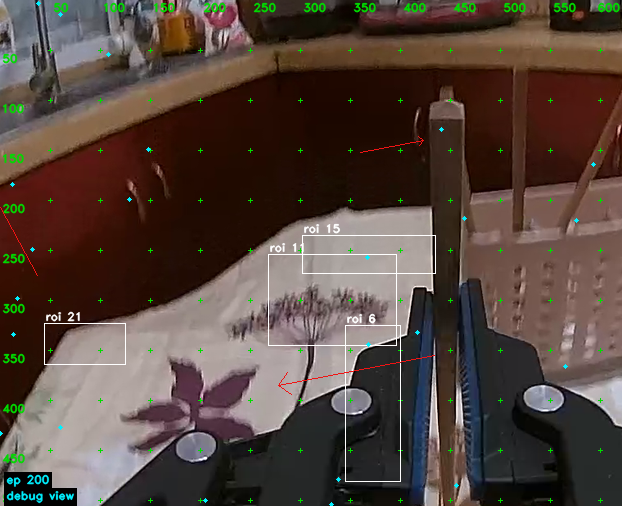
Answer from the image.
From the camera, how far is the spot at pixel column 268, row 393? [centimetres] 41.9cm
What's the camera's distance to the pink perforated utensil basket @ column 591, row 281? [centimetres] 29.7cm
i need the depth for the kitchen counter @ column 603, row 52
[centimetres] 61.2cm
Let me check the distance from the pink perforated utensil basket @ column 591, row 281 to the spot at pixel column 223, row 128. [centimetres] 77.6cm
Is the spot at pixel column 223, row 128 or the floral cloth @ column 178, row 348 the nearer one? the floral cloth @ column 178, row 348
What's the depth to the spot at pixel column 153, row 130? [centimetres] 80.4cm
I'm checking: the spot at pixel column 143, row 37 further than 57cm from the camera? yes
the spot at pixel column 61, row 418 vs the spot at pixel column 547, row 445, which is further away the spot at pixel column 61, row 418
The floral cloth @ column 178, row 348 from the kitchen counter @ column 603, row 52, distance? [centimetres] 70.0cm
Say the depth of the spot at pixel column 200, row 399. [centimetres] 42.6cm
